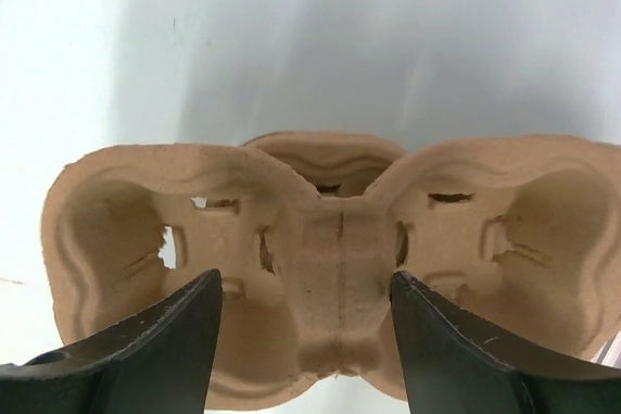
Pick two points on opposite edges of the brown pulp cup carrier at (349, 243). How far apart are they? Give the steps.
Real size ≈ 9.8 cm
Edge pixels: (341, 133), (359, 374)
Size in pixels = sqrt((359 - 341)^2 + (374 - 133)^2) = 242 px
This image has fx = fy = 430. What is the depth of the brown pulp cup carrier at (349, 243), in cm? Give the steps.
Distance from the camera = focal length * real size / size in pixels = 430 * 9.8 / 242 = 17.4 cm
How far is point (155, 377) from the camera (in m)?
0.084
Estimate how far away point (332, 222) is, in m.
0.139
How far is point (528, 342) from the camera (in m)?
0.083
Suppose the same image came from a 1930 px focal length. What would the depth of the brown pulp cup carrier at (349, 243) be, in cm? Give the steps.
Distance from the camera = focal length * real size / size in pixels = 1930 * 9.8 / 242 = 78.2 cm
